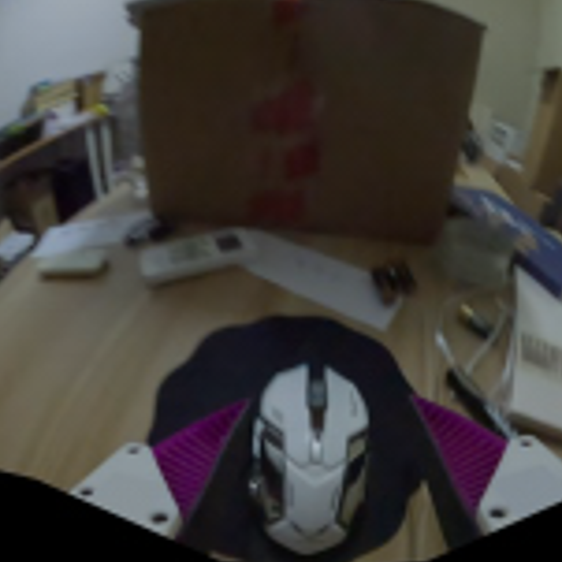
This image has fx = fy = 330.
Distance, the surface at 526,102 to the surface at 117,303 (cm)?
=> 386.6
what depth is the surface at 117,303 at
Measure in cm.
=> 31.6
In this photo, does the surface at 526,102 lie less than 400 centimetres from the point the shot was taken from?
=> yes
